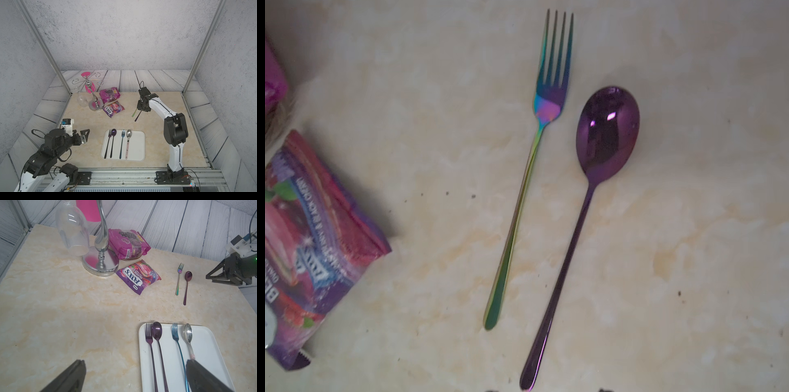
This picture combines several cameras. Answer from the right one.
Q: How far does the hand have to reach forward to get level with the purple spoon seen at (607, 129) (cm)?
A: 12.2 centimetres.
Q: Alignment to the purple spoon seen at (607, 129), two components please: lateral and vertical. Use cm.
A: 2.8 centimetres right and 6.4 centimetres up in the gripper's frame.
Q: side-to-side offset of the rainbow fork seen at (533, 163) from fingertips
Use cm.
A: From here, 2.2 centimetres left.
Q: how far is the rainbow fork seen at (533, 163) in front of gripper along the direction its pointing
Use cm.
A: 14.3 centimetres or so.
